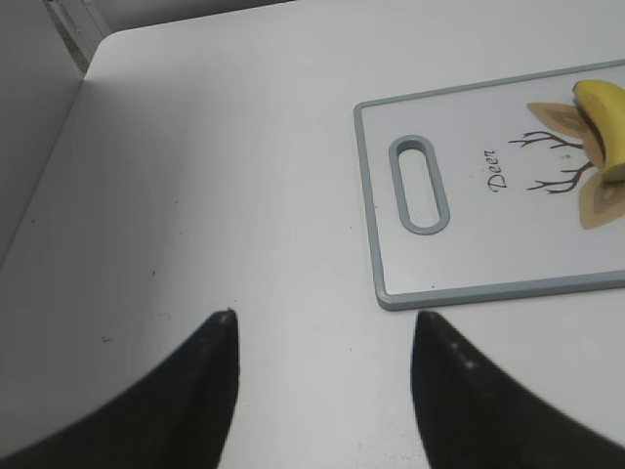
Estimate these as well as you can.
* **the banana at pixel 604,115 z-depth:** 38.9 centimeters
* **farther object (the spot at pixel 447,309 | the spot at pixel 164,373):** the spot at pixel 447,309
* **the spot at pixel 424,251 camera range:** 36.9 centimeters
* **the spot at pixel 34,147 camera distance:** 48.9 centimeters
* **which farther the spot at pixel 123,232 vs the spot at pixel 402,296:** the spot at pixel 123,232
